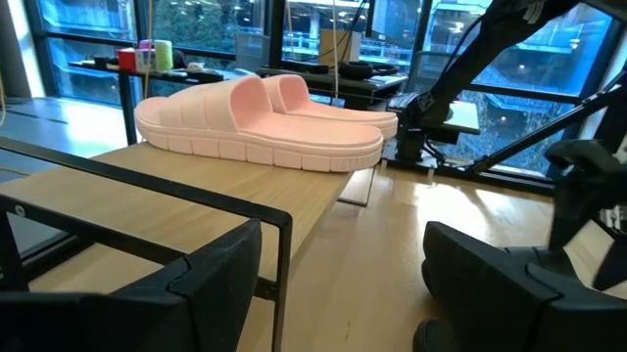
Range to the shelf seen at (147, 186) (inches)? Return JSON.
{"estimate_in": 6.1}
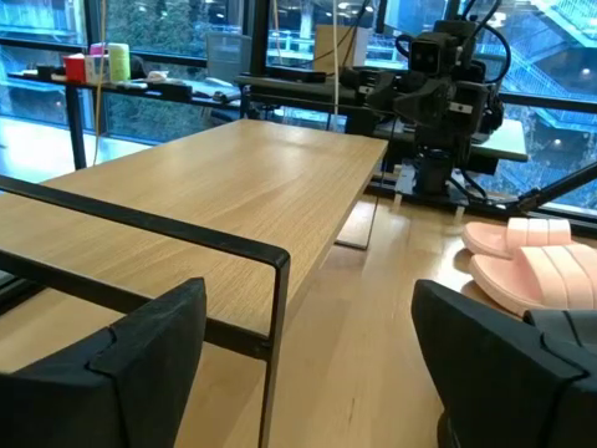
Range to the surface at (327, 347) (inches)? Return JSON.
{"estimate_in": 14.1}
